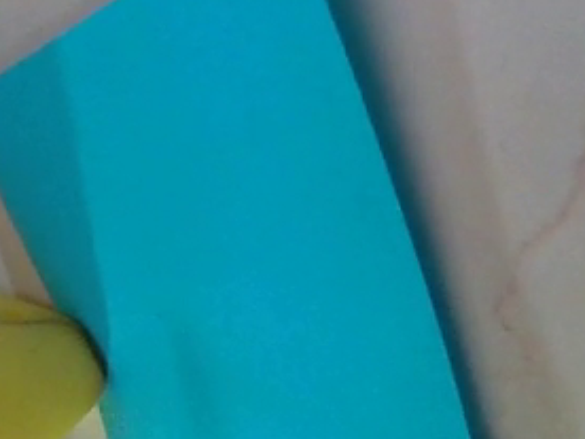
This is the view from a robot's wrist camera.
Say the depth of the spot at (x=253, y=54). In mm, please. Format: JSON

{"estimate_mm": 94}

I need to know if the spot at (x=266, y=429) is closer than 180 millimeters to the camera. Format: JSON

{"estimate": true}

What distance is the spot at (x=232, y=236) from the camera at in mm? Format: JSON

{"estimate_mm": 109}

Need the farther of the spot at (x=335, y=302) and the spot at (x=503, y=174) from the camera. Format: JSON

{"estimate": "spot at (x=335, y=302)"}

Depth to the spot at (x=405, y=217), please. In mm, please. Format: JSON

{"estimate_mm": 87}

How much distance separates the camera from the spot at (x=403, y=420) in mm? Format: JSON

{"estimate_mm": 96}

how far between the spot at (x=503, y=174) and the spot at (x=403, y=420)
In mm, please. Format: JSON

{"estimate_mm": 35}

